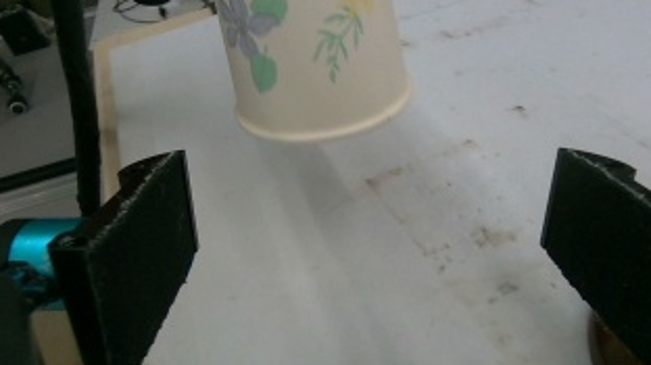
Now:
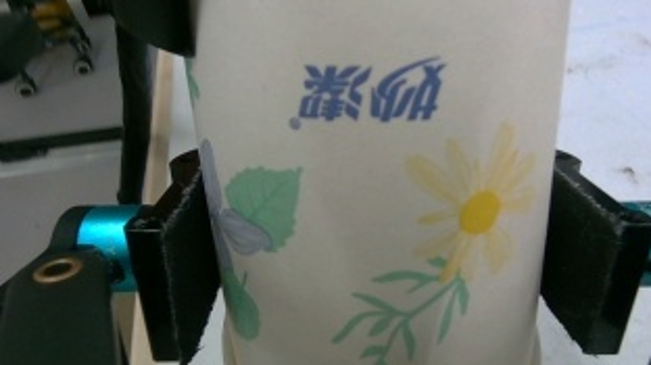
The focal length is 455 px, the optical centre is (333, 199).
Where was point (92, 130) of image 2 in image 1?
[39, 167]
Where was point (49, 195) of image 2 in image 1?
hidden
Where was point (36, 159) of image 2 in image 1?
out of view
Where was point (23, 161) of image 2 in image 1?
out of view
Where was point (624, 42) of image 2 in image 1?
[512, 3]
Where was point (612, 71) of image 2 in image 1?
[503, 29]
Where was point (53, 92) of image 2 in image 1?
out of view
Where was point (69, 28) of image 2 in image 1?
out of view
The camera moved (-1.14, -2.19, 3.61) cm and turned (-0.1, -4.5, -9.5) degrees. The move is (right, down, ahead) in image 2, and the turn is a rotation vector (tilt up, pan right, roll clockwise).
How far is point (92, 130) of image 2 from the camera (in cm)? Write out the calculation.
Same point in image 1: (39, 167)
Lens distortion: small
With the camera's turn undone = (39, 167) rotated by (0.1, 4.5, 9.5) degrees = (96, 125)
Shift in y = 125 - 130 = -5 px, too small to triangulate
Depth by eye ≈ 146.2 cm
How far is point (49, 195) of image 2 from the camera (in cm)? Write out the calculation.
Same point in image 1: hidden, so can't triangulate
Depth by eye ≈ 129.3 cm
